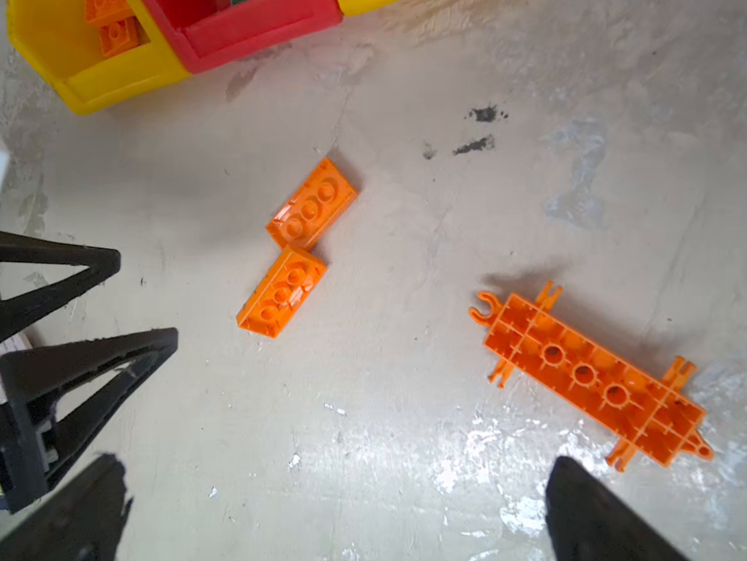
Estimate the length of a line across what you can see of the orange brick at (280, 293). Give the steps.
Physical size ≈ 6.5 cm
Edges: (253, 331), (309, 255)
Apparent size = √((309 − 253)² + (331 − 255)²) = 94 px
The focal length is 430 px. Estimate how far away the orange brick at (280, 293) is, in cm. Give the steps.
Distance from the camera = focal length × physical size ÷ apparent size = 430 × 6.5 ÷ 94 = 29.7 cm
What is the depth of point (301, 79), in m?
0.308
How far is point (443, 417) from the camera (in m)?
0.266
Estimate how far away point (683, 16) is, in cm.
22.0
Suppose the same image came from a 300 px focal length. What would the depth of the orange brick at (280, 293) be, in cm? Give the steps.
Distance from the camera = focal length × physical size ÷ apparent size = 300 × 6.5 ÷ 94 = 20.7 cm
